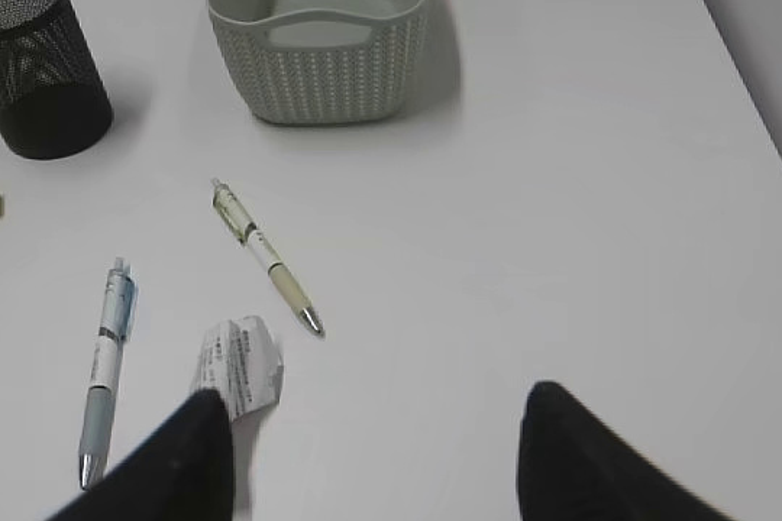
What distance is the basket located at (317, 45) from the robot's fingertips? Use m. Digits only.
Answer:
0.37
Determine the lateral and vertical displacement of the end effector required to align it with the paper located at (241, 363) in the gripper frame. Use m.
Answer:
left: 0.07, down: 0.11
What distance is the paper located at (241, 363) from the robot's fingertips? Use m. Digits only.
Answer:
0.25
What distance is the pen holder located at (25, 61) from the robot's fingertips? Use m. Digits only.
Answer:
0.42
